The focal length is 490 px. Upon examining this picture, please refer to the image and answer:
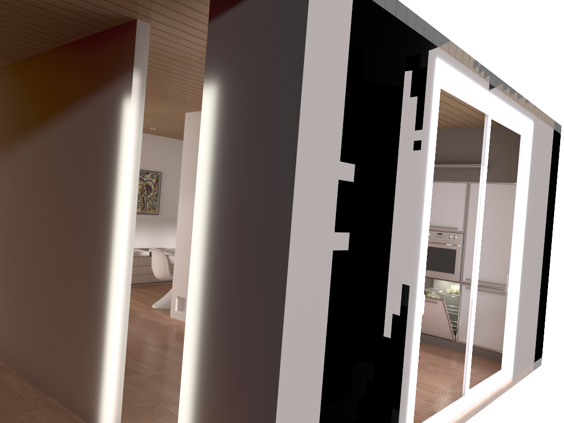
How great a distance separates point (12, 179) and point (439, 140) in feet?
15.7

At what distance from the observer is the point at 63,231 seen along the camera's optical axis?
3683 mm

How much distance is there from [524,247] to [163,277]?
457 centimetres

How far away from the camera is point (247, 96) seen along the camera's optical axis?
2.43 metres

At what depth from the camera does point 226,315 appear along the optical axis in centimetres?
246

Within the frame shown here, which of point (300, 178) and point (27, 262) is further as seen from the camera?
point (27, 262)

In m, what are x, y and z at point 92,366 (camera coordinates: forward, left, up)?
(3.31, 1.29, -1.05)

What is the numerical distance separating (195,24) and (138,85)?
1.77ft

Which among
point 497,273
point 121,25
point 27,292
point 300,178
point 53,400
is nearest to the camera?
point 300,178

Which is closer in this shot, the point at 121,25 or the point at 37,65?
the point at 121,25

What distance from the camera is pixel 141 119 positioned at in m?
3.20

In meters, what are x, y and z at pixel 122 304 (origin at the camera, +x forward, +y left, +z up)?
(3.19, 1.04, -0.61)

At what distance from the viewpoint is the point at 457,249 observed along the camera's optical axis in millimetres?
5930

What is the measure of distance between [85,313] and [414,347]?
7.42 feet

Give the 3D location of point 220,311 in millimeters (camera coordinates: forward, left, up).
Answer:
(2495, 316, -511)

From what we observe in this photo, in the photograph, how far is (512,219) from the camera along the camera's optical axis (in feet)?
18.2

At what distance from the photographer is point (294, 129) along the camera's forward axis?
2.22 meters

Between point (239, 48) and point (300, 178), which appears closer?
point (300, 178)

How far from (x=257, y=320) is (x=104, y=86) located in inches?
80.7

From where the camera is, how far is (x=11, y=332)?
167 inches

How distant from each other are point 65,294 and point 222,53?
2.20 meters

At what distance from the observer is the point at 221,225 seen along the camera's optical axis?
2518 mm

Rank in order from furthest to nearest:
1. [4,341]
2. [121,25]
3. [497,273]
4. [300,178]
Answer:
[497,273] > [4,341] > [121,25] > [300,178]
